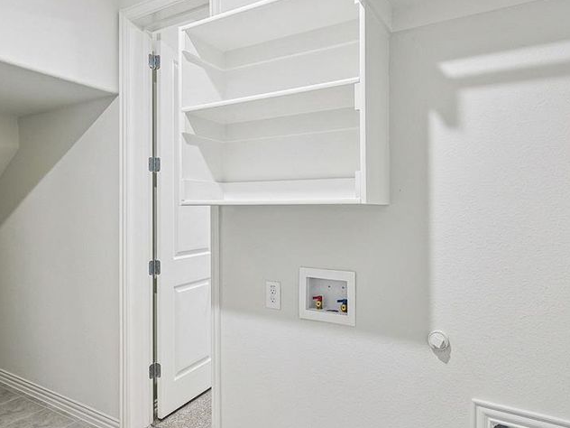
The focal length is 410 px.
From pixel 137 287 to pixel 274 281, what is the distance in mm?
969

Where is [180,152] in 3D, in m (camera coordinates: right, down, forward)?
(-0.40, -0.24, 1.58)

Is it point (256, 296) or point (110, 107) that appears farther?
point (110, 107)

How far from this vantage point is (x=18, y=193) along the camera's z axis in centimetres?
284

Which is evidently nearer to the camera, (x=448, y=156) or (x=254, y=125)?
(x=448, y=156)

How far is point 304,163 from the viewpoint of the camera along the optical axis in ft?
5.26

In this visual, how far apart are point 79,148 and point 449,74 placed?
6.83 ft

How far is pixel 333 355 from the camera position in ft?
5.19

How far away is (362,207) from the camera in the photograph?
150cm

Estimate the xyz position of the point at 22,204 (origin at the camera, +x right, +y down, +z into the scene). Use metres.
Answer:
(-1.80, -0.07, 2.80)

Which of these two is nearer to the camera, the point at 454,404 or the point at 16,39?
the point at 454,404

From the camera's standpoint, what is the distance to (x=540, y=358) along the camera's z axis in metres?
1.23

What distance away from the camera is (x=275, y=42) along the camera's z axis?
1658 mm

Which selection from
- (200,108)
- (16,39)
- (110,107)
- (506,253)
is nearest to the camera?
(506,253)

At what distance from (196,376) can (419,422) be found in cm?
173

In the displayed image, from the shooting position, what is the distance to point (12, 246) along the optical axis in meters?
2.88

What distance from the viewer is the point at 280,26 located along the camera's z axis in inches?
60.9

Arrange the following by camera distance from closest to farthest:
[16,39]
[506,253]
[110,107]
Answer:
[506,253]
[16,39]
[110,107]

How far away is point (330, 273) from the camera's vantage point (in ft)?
5.16

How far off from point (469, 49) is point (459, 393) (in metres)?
1.12

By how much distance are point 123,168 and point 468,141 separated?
173cm

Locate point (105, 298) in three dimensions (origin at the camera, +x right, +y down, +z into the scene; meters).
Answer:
(-1.03, 0.48, 2.34)

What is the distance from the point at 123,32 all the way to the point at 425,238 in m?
1.92
